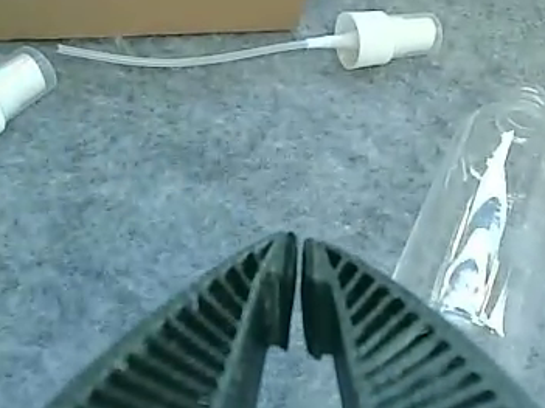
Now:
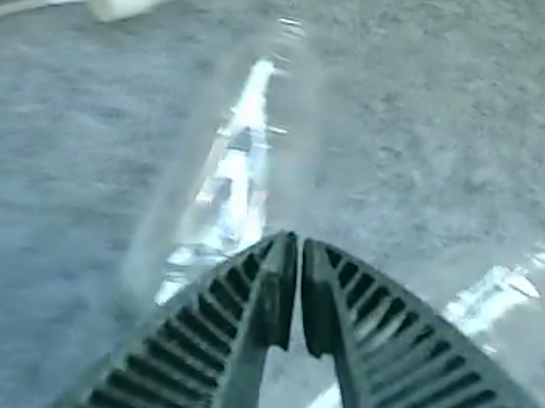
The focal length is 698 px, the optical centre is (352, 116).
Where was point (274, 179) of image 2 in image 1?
[504, 246]
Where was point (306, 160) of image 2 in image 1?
[536, 231]
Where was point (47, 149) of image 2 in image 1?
[299, 186]
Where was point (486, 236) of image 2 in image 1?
out of view
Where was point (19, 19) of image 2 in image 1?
[278, 60]
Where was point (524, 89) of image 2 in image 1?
out of view
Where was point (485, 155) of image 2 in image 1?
out of view
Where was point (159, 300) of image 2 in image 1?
hidden
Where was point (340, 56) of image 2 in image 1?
out of view
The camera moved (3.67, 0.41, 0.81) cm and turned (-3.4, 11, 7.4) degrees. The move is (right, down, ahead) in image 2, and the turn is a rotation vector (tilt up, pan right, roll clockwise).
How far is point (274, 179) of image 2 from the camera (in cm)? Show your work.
Match in image 1: (504, 246)
Lens distortion: small
Without the rotation = (504, 246) rotated by (3.4, -11, -7.4) degrees = (380, 189)
Parallax in x = 380 - 274 = 106 px
Pixels from centre = 380 - 352 = 28 px
Depth = (focal length * move right - pixels from centre * move ahead) / parallax = (698 * 3.67 - 28 * 0.81) / 106 = (2561.66 - 22.68) / 106 = 2538.98 / 106 = 24.0 cm
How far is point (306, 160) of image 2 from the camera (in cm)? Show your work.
Match in image 1: (536, 231)
Lens distortion: small
Without the rotation = (536, 231) rotated by (3.4, -11, -7.4) degrees = (407, 171)
Parallax in x = 407 - 306 = 101 px
Pixels from centre = 407 - 352 = 55 px
Depth = (focal length * move right - pixels from centre * move ahead) / parallax = (698 * 3.67 - 55 * 0.81) / 101 = (2561.66 - 44.55) / 101 = 2517.11 / 101 = 24.9 cm
